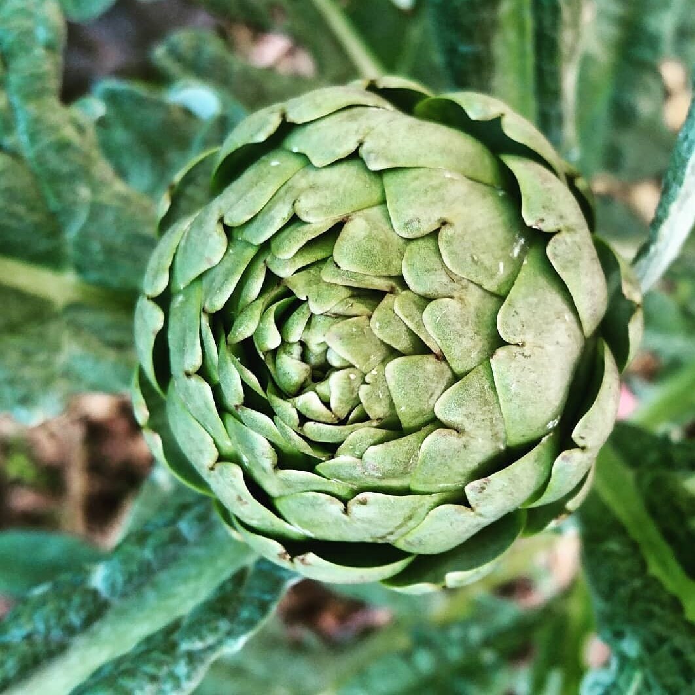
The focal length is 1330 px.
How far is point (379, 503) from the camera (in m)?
0.255
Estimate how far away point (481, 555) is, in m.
0.266
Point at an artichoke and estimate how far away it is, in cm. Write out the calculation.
Location: (384, 335)
Opposite edges: (353, 85), (415, 589)
Size in the image = √((415 − 353)² + (589 − 85)²) = 508 px
Actual size ≈ 10.0 cm
Depth = focal length × actual size ÷ size in the image = 1330 × 10.0 ÷ 508 = 26.2 cm
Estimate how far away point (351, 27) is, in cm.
38.1
